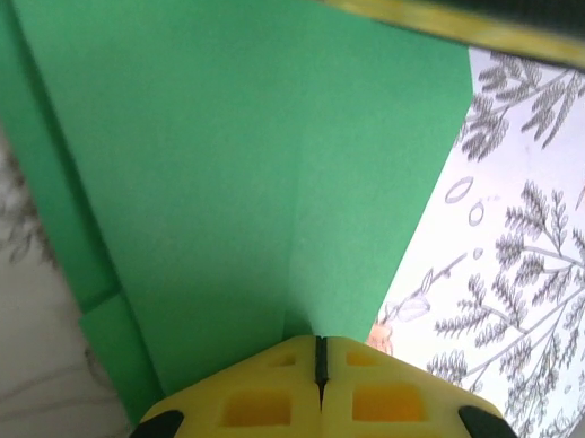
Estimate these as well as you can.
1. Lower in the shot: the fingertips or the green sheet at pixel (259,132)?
the fingertips
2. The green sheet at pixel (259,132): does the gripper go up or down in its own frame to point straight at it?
up
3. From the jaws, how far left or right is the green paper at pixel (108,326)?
left: 34 millimetres
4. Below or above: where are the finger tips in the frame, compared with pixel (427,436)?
above
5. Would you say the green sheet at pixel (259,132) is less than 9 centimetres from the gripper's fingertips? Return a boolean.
true
